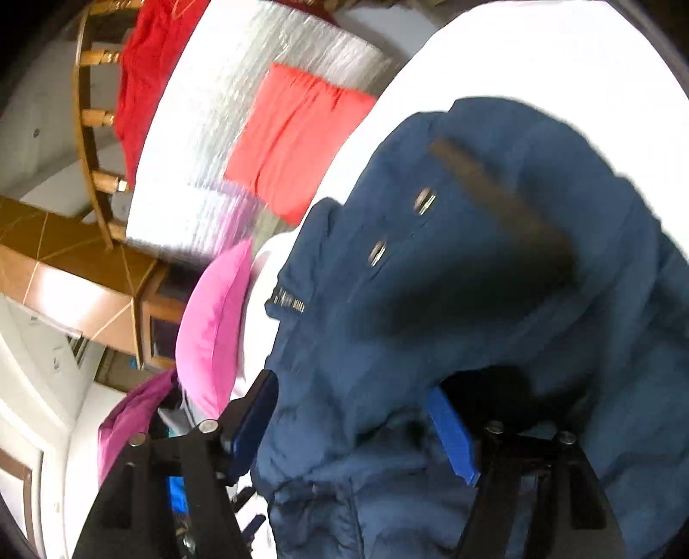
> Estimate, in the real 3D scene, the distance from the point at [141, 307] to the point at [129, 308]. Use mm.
56
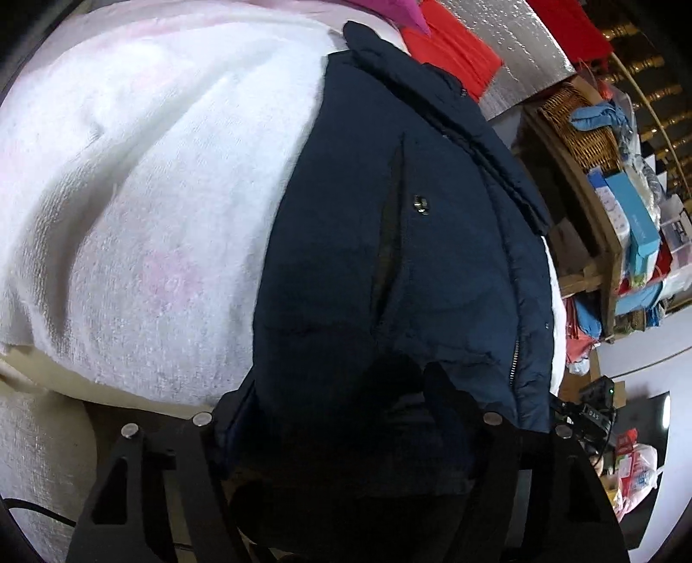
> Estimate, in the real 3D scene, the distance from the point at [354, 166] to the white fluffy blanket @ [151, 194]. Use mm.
120
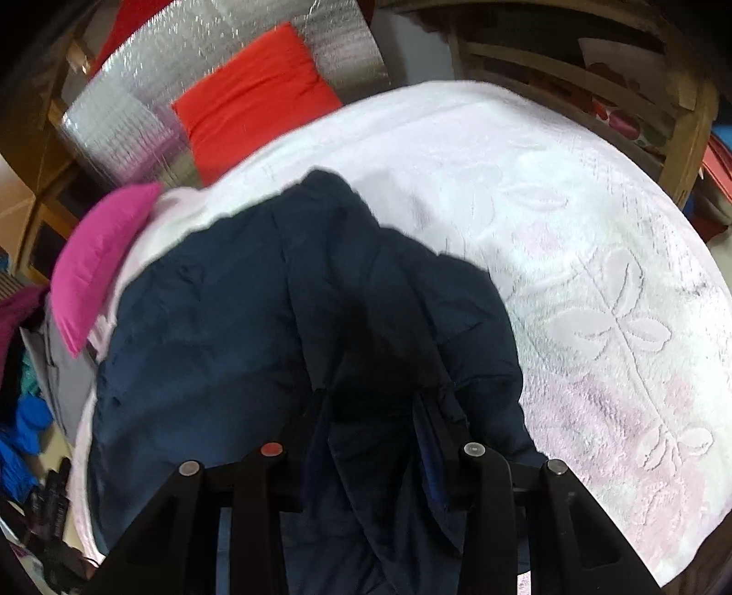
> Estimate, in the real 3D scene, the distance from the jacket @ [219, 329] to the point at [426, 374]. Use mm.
140
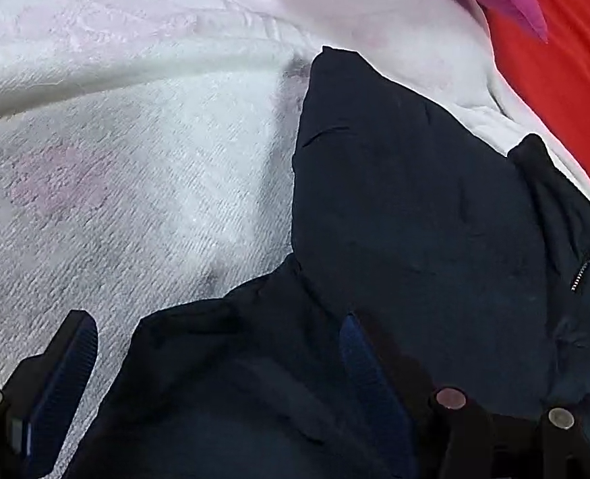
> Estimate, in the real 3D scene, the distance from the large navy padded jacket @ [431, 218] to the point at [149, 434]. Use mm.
138
